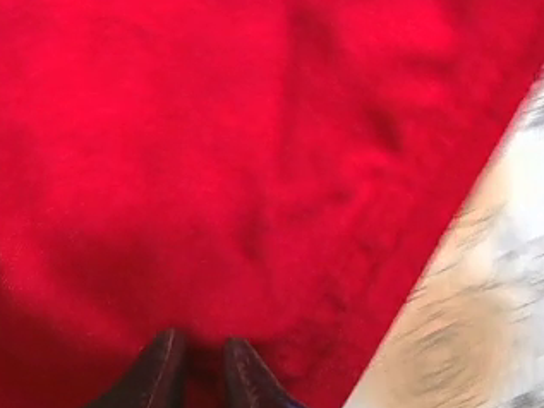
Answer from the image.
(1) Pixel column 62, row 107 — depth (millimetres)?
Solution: 138 mm
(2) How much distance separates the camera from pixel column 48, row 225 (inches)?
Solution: 5.4 in
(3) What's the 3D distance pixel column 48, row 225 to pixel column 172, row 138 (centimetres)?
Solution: 3.2 cm
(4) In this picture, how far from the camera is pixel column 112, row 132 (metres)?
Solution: 0.140 m
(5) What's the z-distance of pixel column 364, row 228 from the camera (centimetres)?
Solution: 15.5 cm
